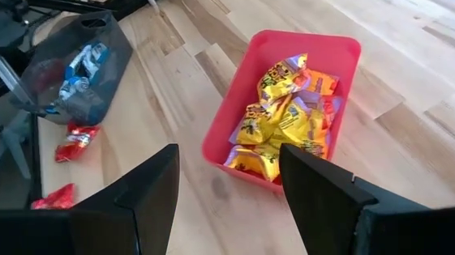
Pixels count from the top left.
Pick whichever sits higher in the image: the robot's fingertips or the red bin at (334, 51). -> The red bin at (334, 51)
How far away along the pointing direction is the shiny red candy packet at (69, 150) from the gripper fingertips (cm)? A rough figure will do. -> Roughly 27 cm
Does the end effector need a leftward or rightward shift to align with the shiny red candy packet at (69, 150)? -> Left
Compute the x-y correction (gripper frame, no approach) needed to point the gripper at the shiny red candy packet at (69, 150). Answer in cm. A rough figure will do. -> Left 23 cm, then down 15 cm
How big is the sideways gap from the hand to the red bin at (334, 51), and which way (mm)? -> Right 138 mm
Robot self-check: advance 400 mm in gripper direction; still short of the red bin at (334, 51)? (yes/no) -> No
